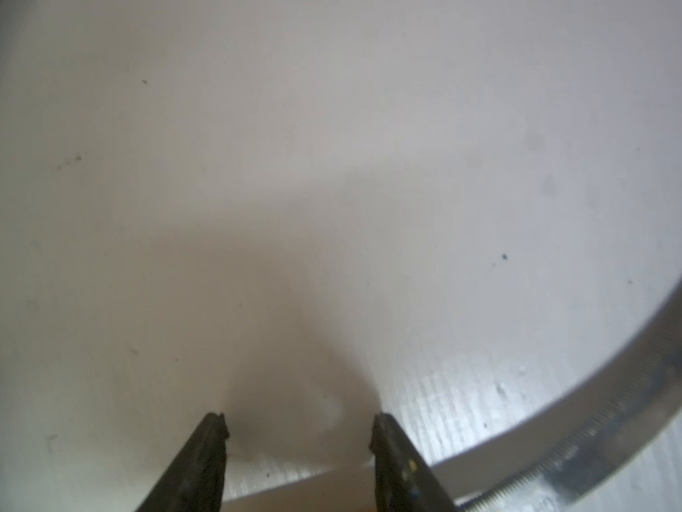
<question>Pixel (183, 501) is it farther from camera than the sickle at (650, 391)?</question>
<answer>no</answer>
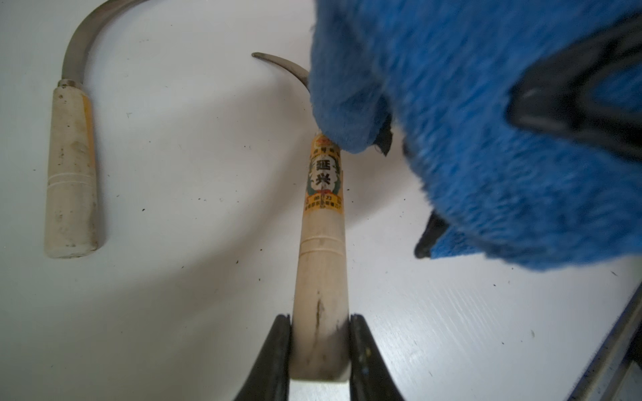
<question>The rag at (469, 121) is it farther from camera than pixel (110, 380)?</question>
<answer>no</answer>
